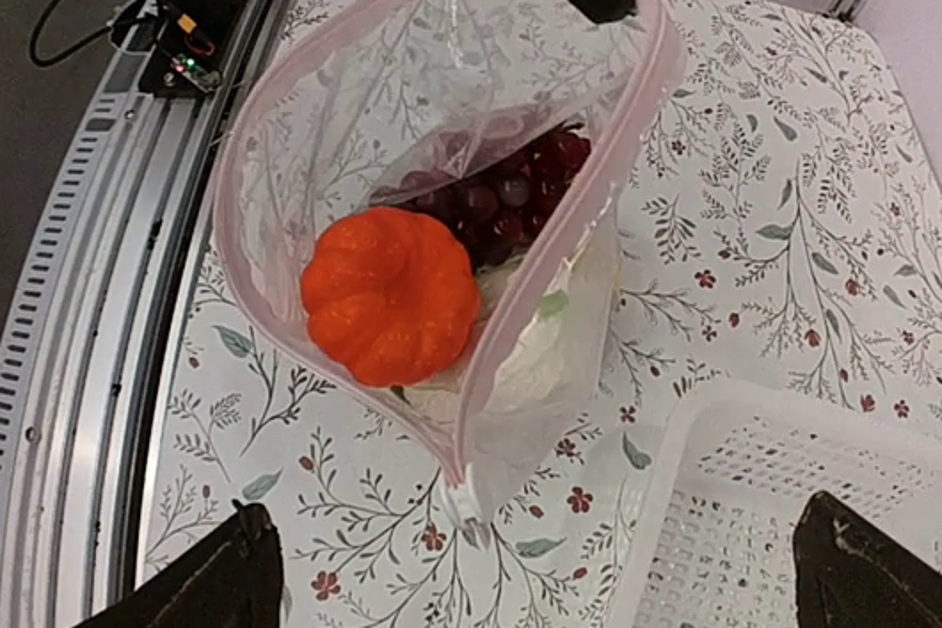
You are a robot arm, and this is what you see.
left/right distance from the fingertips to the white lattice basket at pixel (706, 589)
Right 11.6 centimetres.
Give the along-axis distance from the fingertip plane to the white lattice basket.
14.3 centimetres.
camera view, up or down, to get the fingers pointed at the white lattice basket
Down.
